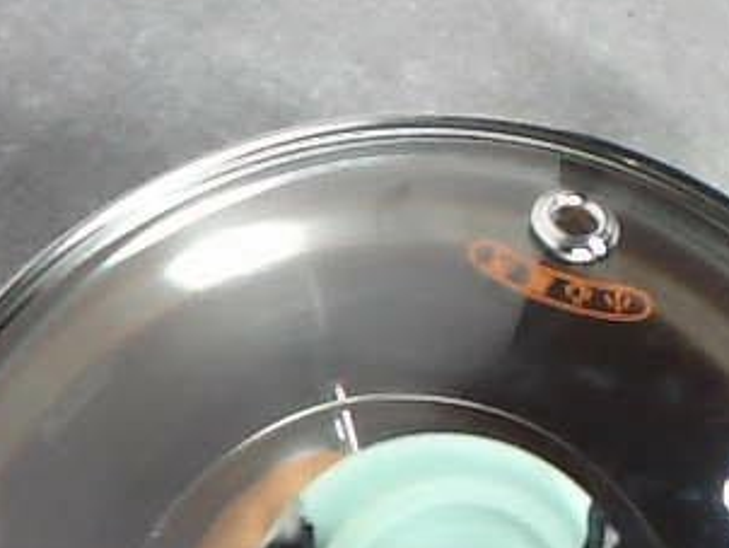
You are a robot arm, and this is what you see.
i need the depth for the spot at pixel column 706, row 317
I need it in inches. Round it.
Its depth is about 7 inches.

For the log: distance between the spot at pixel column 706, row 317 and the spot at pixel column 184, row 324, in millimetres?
roughly 83 millimetres

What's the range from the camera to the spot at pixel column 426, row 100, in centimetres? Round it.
Maybe 35 centimetres.

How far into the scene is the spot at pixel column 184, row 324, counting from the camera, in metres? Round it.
0.17 metres from the camera.

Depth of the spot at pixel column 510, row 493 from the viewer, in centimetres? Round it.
The depth is 11 centimetres.

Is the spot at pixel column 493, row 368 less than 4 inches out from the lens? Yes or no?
no

